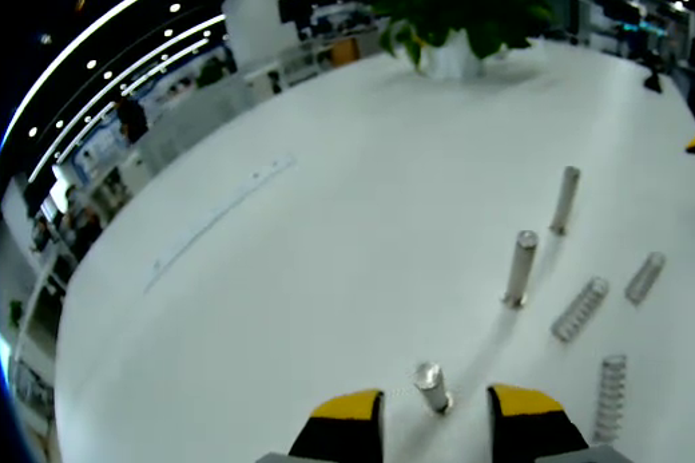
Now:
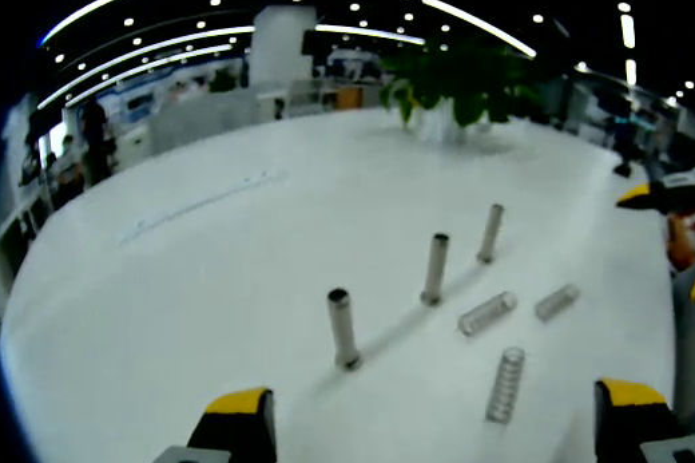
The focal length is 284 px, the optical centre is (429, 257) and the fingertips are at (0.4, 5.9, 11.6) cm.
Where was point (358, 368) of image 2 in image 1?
[453, 411]
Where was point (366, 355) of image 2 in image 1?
[459, 392]
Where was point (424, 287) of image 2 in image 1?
[506, 289]
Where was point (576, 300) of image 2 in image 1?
[662, 269]
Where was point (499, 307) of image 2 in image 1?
[591, 298]
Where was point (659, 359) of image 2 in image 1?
out of view
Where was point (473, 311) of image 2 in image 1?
[566, 311]
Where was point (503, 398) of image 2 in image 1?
[610, 412]
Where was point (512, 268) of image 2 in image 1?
[589, 239]
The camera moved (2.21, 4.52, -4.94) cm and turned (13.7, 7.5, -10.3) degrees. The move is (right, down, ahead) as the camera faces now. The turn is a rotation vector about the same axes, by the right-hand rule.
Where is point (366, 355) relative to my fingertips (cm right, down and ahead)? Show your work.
Match in image 1: (459, 392)
Lens distortion: small
Corrected for the turn = (459, 392) rotated by (-13.7, -7.5, 10.3) degrees = (388, 488)
Shift in y = 488 - 355 = 133 px
Pixels from centre = 488 - 257 = 231 px
Depth = (focal length * move down - pixels from centre * move ahead) / shift = (284 * 4.52 - 231 * (-4.94)) / 133 = (1283.68 - (-1141.14)) / 133 = 2424.82 / 133 = 18.2 cm
Right of the camera: about -4.2 cm
Down from the camera: about 6.6 cm
From the fingertips = (right, down, depth) - fingertips = (-4.2, 6.6, 18.2) - (0.4, 5.9, 11.6) = (-4.6, 0.7, 6.6) cm
If I closed now, would that point be between the fingertips? no
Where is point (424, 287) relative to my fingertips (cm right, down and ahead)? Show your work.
Match in image 1: (506, 289)
Lens distortion: small
Corrected for the turn = (506, 289) rotated by (-13.7, -7.5, 10.3) degrees = (457, 370)
Shift in y = 370 - 287 = 83 px
Pixels from centre = 370 - 257 = 113 px
Depth = (focal length * move down - pixels from centre * move ahead) / shift = (284 * 4.52 - 113 * (-4.94)) / 83 = (1283.68 - (-558.22)) / 83 = 1841.9 / 83 = 22.2 cm
Right of the camera = (x - centre x) * depth / focal length = (424 - 429) * 22.2 / 284 = -0.4 cm
Down from the camera = (y - centre y) * depth / focal length = (287 - 257) * 22.2 / 284 = 2.3 cm
From the fingertips = (right, down, depth) - fingertips = (-0.4, 2.3, 22.2) - (0.4, 5.9, 11.6) = (-0.8, -3.6, 10.6) cm
If I closed now, would that point be between the fingertips? no
